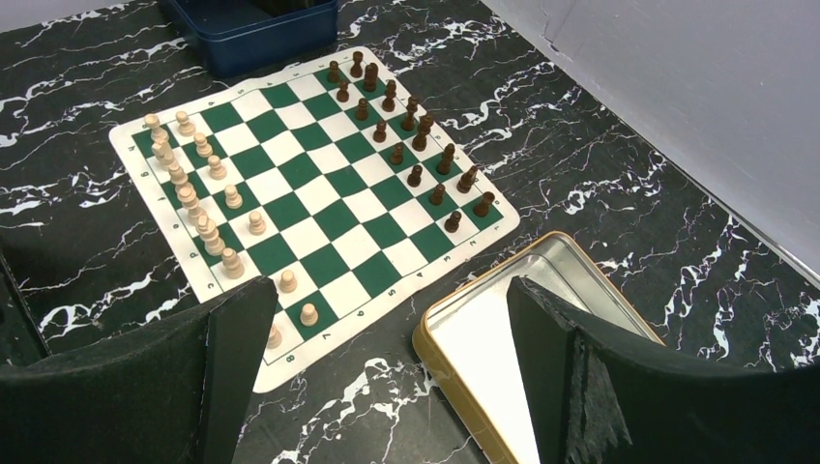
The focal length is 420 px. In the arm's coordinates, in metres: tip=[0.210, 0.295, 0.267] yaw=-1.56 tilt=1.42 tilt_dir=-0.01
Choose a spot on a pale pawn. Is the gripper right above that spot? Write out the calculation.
Pale pawn: pixel (186, 128)
Going straight down, the gripper lands at: (355, 405)
Error right in the picture ≈ -0.202 m
Error up in the picture ≈ 0.277 m
Picture right, in the arm's axes = (cos(yaw), sin(yaw)) = (cos(-1.56), sin(-1.56)) = (0.011, -1.000)
Picture up, in the arm's axes = (-sin(yaw), cos(yaw)) = (1.000, 0.011)
Move = error right · picture right + error up · picture up = -0.202 · (0.011, -1.000) + 0.277 · (1.000, 0.011) = (0.275, 0.205) m
Goal = tip + move = (0.210, 0.295) + (0.275, 0.205) = (0.485, 0.500) m
Length of the move = √(0.275² + 0.205²) = 0.343 m
Lined up (within 0.02 m)? 0.343 ≥ 0.02, so no
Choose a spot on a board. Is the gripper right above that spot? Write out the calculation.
Board: pixel (357, 236)
Going straight down, the gripper lands at: (355, 405)
Error right in the picture ≈ -0.008 m
Error up in the picture ≈ 0.164 m
Picture right, in the arm's axes = (cos(yaw), sin(yaw)) = (cos(-1.56), sin(-1.56)) = (0.011, -1.000)
Picture up, in the arm's axes = (-sin(yaw), cos(yaw)) = (1.000, 0.011)
Move = error right · picture right + error up · picture up = -0.008 · (0.011, -1.000) + 0.164 · (1.000, 0.011) = (0.164, 0.010) m
Goal = tip + move = (0.210, 0.295) + (0.164, 0.010) = (0.374, 0.305) m
Length of the move = √(0.164² + 0.010²) = 0.164 m
Lined up (within 0.02 m)? 0.164 ≥ 0.02, so no
